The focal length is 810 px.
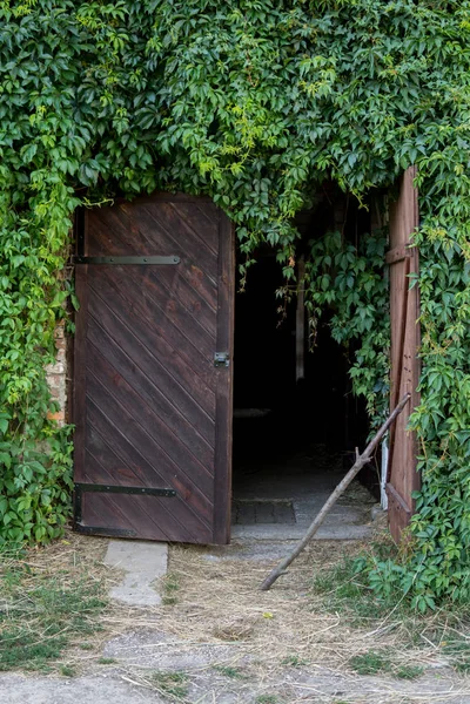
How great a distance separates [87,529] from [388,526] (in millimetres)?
1913

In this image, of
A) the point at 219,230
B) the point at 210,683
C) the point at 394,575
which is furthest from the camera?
the point at 219,230

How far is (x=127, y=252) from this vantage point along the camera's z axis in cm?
521

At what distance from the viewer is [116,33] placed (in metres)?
4.81

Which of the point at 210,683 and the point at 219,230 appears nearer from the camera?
the point at 210,683

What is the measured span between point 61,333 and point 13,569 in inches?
58.3

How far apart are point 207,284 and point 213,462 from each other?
1.13m

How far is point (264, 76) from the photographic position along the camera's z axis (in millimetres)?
4676

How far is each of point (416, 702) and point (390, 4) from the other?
11.8ft

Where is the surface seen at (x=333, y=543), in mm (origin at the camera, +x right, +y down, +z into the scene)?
(642, 1257, 5285)

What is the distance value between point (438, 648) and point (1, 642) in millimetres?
2068

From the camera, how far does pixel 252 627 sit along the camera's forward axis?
4.07 metres

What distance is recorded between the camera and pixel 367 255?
17.3 feet

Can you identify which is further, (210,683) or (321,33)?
(321,33)

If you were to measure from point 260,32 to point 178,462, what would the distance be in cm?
266

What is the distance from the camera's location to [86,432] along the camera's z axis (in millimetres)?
5258

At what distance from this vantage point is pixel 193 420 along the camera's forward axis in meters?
5.14

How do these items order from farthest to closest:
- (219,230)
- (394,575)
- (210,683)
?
(219,230), (394,575), (210,683)

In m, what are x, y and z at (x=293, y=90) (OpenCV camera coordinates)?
(0.34, -1.52, 4.69)

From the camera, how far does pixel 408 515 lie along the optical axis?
14.3 feet

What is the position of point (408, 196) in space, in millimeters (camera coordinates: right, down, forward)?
(966, -868, 4500)

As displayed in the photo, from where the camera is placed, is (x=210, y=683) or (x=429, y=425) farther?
(x=429, y=425)

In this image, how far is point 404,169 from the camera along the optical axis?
180 inches
